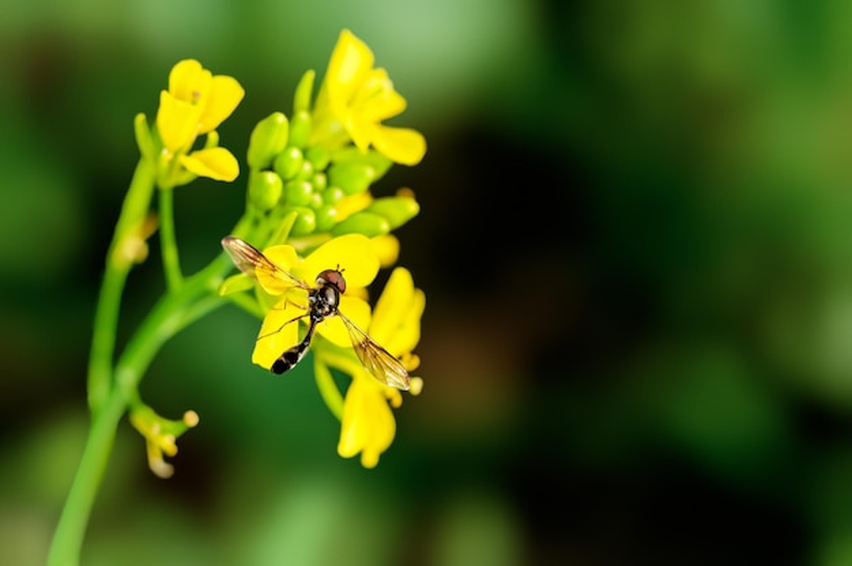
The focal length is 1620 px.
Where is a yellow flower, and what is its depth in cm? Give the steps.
Position in the image: (368, 391)
Edge pixels: (361, 463), (410, 274)
Span in the image = √((410 − 361)² + (463 − 274)²) = 195 px
Physical span ≈ 1.4 cm
Distance from the camera = focal length × physical span ÷ span in the image = 1620 × 1.4 ÷ 195 = 11.6 cm
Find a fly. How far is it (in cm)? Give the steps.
Position in the image: (319, 313)
Edge pixels: (225, 237), (407, 388)
Span in the image = √((407 − 225)² + (388 − 237)²) = 236 px
Physical span ≈ 1.7 cm
Distance from the camera = focal length × physical span ÷ span in the image = 1620 × 1.7 ÷ 236 = 11.7 cm
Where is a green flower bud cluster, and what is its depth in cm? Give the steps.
Position in the image: (317, 178)
Edge pixels: (251, 138), (398, 226)
Span in the image = √((398 − 251)² + (226 − 138)²) = 171 px
Physical span ≈ 1.3 cm
Distance from the camera = focal length × physical span ÷ span in the image = 1620 × 1.3 ÷ 171 = 12.3 cm
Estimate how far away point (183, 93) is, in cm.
12.0
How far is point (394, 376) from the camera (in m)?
0.116
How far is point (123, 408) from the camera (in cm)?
12.0
